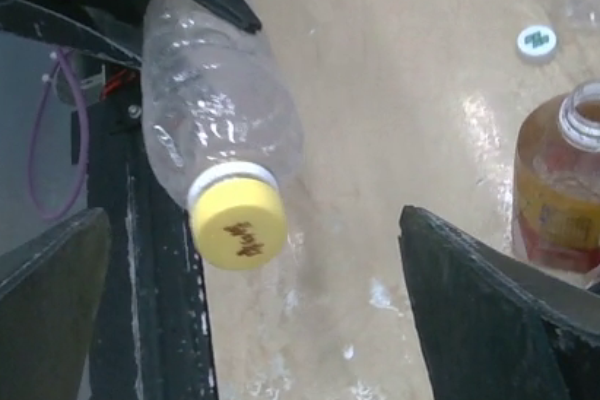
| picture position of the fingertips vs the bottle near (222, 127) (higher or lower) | lower |
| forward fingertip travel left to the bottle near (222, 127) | 5 centimeters |
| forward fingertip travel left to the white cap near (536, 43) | 28 centimeters |
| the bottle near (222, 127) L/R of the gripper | left |
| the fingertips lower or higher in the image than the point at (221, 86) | lower |
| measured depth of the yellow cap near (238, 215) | 17 centimeters |
